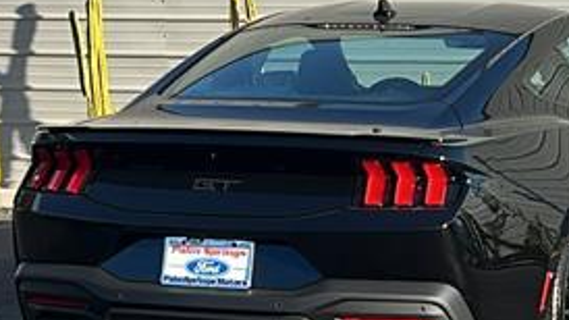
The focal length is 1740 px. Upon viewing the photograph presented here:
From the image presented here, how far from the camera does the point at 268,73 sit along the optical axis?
22.2ft

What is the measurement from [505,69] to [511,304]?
1.04 meters

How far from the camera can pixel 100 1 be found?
1319cm

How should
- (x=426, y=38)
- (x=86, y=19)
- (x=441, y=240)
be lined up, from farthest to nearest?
(x=86, y=19)
(x=426, y=38)
(x=441, y=240)

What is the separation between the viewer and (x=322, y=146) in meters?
5.71

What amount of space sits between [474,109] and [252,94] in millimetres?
928

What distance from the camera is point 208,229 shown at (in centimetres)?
579

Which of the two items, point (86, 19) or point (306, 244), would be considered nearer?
point (306, 244)

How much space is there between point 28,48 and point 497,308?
28.2 ft

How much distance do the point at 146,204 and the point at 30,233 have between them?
1.68 feet

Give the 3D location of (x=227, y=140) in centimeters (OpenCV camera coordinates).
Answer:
(-19, -7, 583)

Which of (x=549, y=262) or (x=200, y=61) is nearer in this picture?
(x=549, y=262)

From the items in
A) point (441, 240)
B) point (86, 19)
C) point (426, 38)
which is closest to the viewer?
point (441, 240)

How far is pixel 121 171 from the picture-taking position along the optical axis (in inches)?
237

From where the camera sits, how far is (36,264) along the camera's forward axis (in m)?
6.15

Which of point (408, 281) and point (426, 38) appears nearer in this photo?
point (408, 281)

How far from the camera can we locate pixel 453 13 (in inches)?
280

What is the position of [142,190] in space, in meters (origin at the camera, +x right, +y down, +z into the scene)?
(-0.48, 0.10, 5.97)

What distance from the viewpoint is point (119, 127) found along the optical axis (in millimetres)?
6080

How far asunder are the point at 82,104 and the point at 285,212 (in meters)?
8.03

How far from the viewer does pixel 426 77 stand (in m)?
6.43

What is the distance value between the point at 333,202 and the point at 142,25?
25.8 ft

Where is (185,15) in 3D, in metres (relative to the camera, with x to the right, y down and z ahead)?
(-0.74, -1.09, 13.26)
